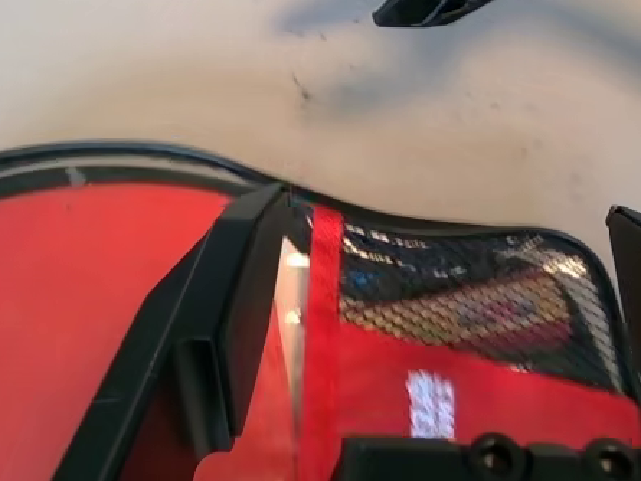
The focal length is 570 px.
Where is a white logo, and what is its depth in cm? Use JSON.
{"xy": [425, 393], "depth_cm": 19.0}
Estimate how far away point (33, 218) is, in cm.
20.1
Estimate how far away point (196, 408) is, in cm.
8.3
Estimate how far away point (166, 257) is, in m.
0.20
